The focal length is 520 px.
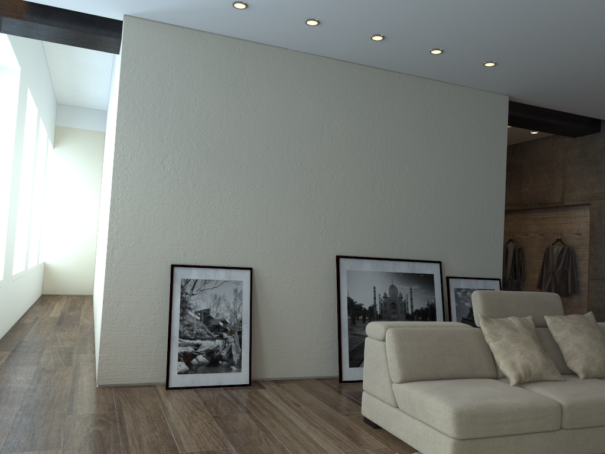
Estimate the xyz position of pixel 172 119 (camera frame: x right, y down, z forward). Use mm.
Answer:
(-1092, -899, 4391)

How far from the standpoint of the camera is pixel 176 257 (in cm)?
438

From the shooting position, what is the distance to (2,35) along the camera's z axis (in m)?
4.87

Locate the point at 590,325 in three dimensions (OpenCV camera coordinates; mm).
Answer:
(2092, 715, 3806)

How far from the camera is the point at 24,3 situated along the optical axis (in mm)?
4258

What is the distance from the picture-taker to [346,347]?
476 centimetres

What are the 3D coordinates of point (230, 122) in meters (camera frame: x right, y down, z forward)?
(-0.63, -0.91, 4.58)

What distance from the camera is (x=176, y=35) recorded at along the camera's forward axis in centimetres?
442

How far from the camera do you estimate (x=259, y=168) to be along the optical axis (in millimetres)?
4667

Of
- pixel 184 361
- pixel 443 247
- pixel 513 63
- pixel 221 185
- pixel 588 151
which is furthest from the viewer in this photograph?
pixel 588 151

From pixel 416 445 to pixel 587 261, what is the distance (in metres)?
4.99

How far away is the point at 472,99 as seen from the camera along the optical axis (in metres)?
5.58

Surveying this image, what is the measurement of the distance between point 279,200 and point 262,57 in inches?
50.9

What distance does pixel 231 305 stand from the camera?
4.47 m

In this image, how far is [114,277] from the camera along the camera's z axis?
4.19 metres

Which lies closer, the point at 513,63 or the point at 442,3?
the point at 442,3

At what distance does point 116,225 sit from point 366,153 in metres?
2.39

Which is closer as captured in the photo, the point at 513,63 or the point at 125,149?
the point at 125,149

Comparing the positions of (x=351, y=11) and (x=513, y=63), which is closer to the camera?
(x=351, y=11)

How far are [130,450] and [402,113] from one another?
3868 millimetres

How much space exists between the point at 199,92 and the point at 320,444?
297 centimetres

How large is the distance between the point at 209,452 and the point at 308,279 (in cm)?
212

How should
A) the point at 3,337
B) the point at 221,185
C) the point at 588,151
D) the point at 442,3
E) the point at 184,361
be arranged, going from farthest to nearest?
the point at 588,151
the point at 3,337
the point at 221,185
the point at 184,361
the point at 442,3
